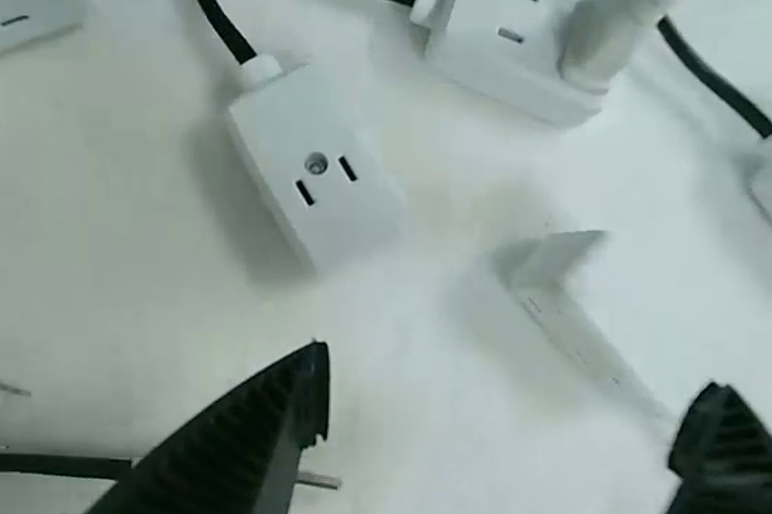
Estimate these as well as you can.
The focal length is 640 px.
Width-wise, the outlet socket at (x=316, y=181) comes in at 2.8 cm.
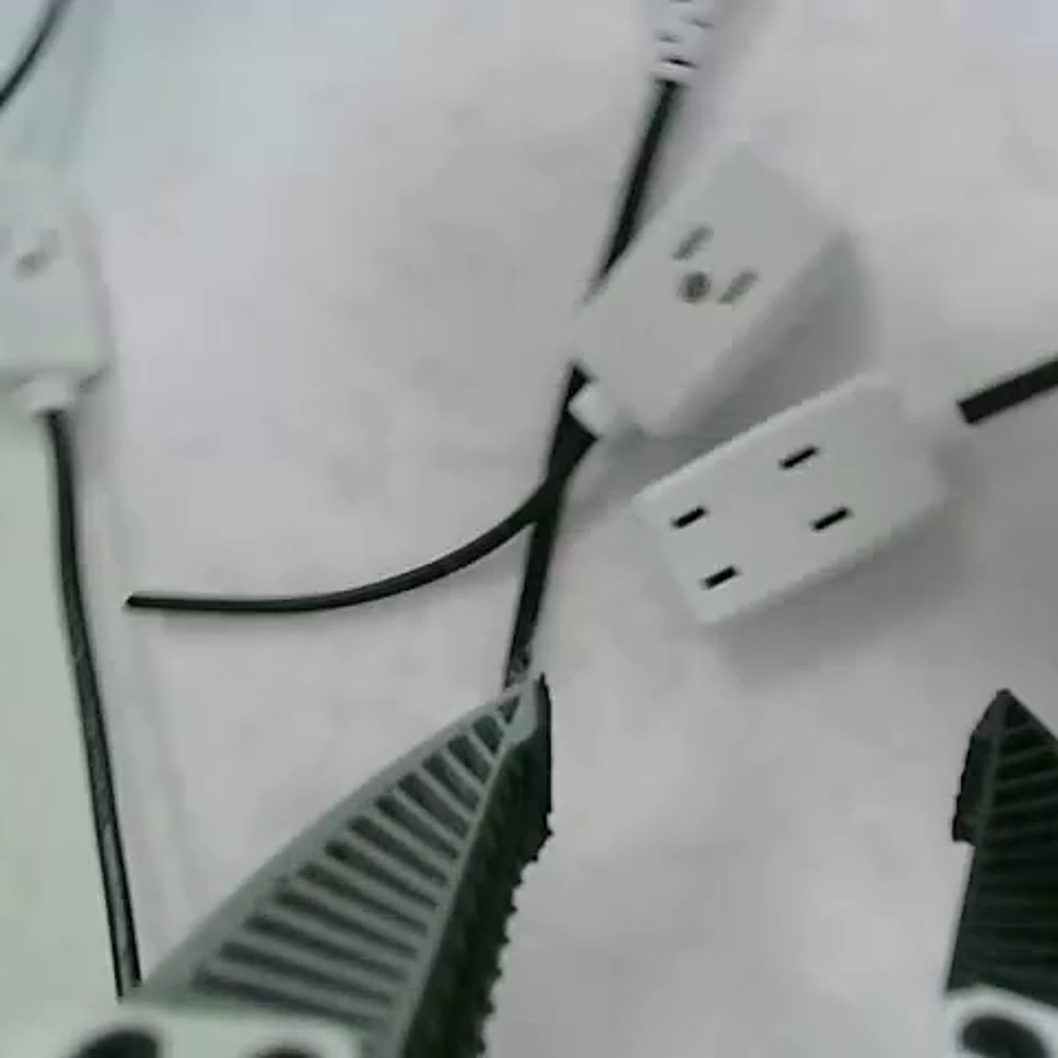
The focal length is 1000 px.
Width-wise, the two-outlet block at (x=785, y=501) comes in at 2.7 cm.
